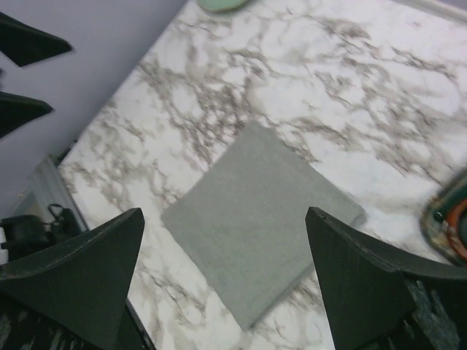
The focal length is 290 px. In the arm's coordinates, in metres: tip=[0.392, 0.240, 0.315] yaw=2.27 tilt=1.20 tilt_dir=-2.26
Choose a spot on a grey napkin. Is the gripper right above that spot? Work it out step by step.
Grey napkin: pixel (237, 222)
Going straight down, the gripper lands at: (317, 244)
Error right in the image ≈ -0.128 m
Error up in the image ≈ 0.039 m
Image right, in the arm's axes = (cos(yaw), sin(yaw)) = (cos(2.27), sin(2.27)) = (-0.644, 0.765)
Image up, in the arm's axes = (-sin(yaw), cos(yaw)) = (-0.765, -0.644)
Move = error right × image right + error up × image up = -0.128 × (-0.644, 0.765) + 0.039 × (-0.765, -0.644) = (0.053, -0.123) m
New position = tip + move = (0.392, 0.240) + (0.053, -0.123) = (0.445, 0.117) m
Distance to move = √(0.053² + (-0.123)²) = 0.134 m
Lined up (within 0.02 m)? 0.134 ≥ 0.02, so no
